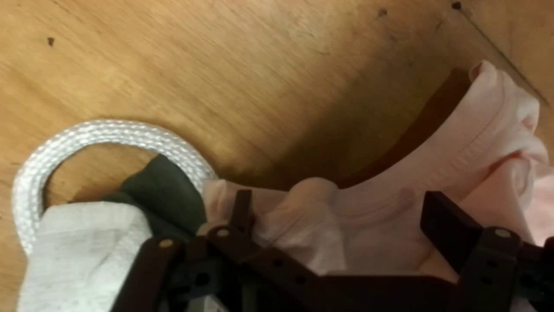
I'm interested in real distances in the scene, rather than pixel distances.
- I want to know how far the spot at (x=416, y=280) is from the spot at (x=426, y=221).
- Around 7.1 cm.
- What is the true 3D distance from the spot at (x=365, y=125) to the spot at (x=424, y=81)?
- Around 4.6 cm.
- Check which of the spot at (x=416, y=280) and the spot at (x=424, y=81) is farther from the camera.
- The spot at (x=424, y=81).
